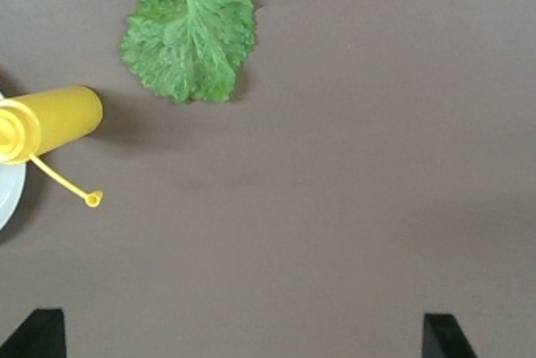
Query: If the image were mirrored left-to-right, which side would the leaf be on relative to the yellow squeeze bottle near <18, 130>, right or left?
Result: left
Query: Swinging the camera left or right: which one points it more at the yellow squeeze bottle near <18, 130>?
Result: left
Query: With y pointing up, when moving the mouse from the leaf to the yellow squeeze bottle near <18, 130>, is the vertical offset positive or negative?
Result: negative
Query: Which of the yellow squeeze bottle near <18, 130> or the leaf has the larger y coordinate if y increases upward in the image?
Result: the leaf
